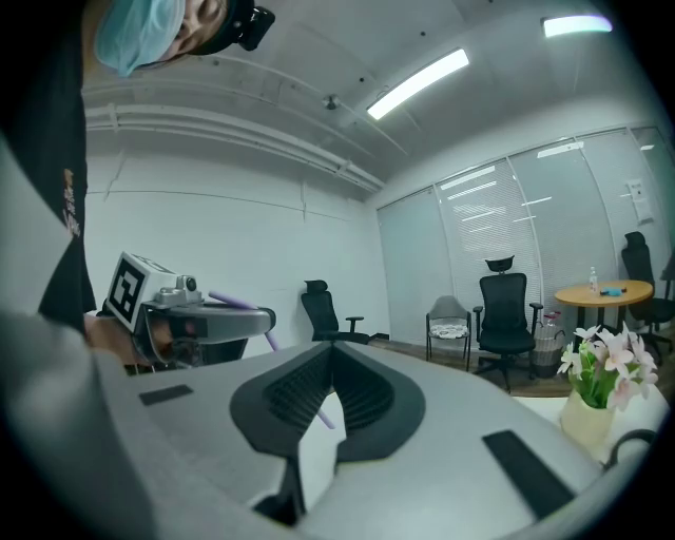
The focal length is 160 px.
Prompt: Give me the depth of the surface at 310,242. Reply in plain English.
Response: It's about 2.20 m away.

Prompt: From where this photo was taken, how far away is the surface at 364,299? Reply in plain English.
Response: Roughly 2.65 m from the viewpoint.

Prompt: Roughly how far is the surface at 332,290 from the surface at 442,161 in the actual scene? Reply in plain English.
Response: Around 2.55 m.

Prompt: How far from the camera would you say the surface at 442,161 is? Reply in plain English.
Response: 1.86 m from the camera.

Prompt: Say the depth of the surface at 469,228. Reply in plain English.
Response: Estimated at 1.68 m.

Prompt: Using depth, how far is the surface at 364,299 from the surface at 314,265? Reply in plain English.
Response: About 1.06 m, straight-line.

Prompt: How far away does the surface at 332,290 sit from the point where this was shot? Reply in plain English.
Response: Roughly 2.30 m from the viewpoint.

